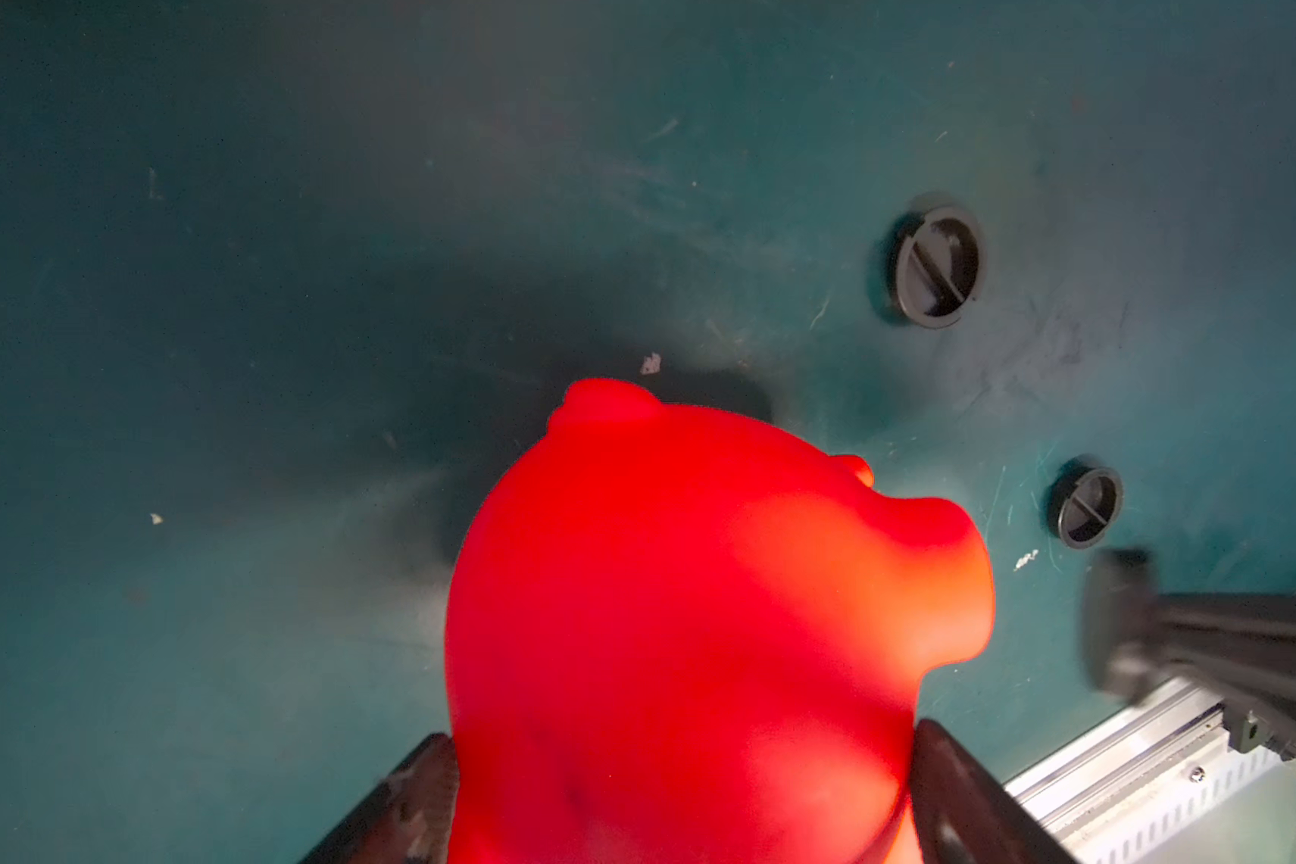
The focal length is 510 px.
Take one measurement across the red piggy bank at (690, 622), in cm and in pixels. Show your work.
Actual size: about 10.3 cm
Endpoints: (446, 622), (991, 622)
Size in pixels = 991 - 446 = 545 px
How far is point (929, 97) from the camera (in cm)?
15.6
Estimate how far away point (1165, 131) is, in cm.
18.4
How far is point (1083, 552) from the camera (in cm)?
23.6
